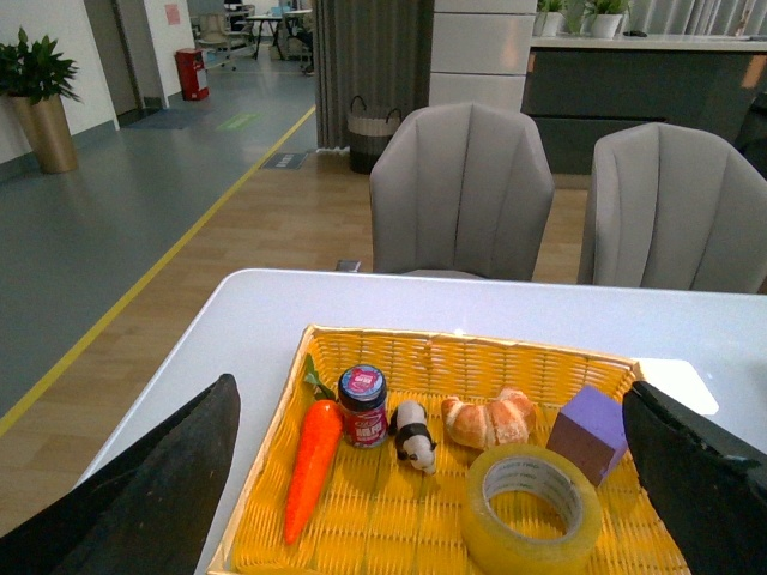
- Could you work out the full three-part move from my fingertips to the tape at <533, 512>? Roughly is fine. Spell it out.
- Right five inches; down thirteen inches; forward eight inches.
